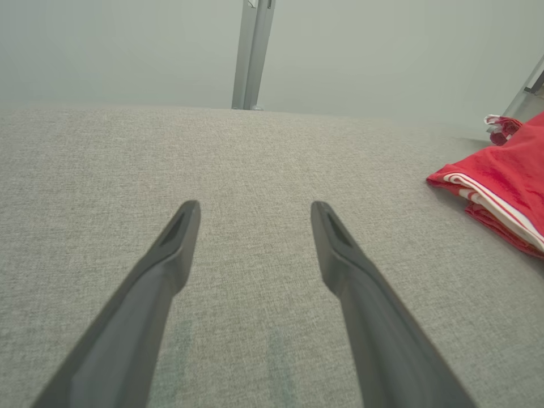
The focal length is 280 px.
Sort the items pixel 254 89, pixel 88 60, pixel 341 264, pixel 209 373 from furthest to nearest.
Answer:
pixel 254 89 → pixel 88 60 → pixel 209 373 → pixel 341 264

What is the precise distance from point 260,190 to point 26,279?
16.1cm

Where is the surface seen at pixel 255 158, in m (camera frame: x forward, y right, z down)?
(0.262, -0.016, -0.043)

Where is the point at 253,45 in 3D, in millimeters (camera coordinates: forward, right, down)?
(605, -40, -355)

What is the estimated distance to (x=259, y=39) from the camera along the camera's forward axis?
0.601 metres

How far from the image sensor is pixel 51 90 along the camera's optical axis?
50.1cm

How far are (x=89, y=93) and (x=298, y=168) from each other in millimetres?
526

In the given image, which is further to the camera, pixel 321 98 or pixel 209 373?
pixel 321 98

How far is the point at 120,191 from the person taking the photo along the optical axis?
0.191m

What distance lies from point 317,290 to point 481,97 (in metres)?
1.059

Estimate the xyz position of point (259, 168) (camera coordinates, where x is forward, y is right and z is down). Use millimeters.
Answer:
(251, -12, -33)

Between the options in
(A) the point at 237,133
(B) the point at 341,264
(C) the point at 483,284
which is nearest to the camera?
(B) the point at 341,264

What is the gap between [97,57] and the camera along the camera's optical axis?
1.631 ft

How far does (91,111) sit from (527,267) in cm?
41.7

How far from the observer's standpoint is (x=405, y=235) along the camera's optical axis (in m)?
0.227

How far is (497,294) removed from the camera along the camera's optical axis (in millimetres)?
202

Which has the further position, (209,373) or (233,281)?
(233,281)

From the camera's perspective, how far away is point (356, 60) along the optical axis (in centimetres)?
72.3

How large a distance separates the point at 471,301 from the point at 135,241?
0.221 meters

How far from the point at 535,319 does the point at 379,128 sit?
270 millimetres

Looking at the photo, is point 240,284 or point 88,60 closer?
point 240,284

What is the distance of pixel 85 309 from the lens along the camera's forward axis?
0.130 m

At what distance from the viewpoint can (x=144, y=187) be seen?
0.199 m
